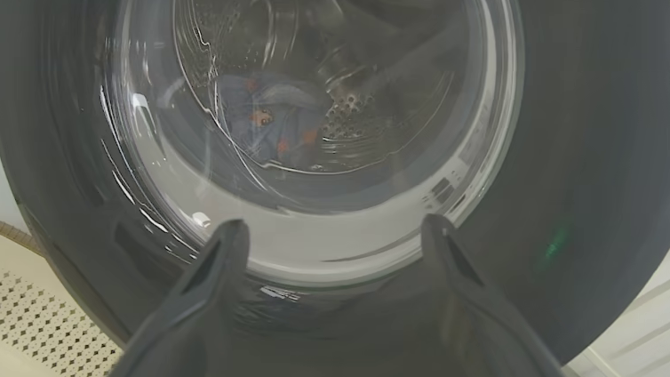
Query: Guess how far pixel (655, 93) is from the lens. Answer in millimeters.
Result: The distance from the camera to pixel (655, 93) is 193 mm.
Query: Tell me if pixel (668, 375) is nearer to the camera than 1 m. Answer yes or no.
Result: No.
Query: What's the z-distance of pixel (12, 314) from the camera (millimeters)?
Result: Pixel (12, 314) sits 469 mm from the camera.
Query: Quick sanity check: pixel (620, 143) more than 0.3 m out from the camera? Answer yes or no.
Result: No.
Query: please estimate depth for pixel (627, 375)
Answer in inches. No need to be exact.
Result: From where the picture was taken, pixel (627, 375) is about 60 in away.
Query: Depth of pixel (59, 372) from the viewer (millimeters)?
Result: From where the picture was taken, pixel (59, 372) is about 499 mm away.
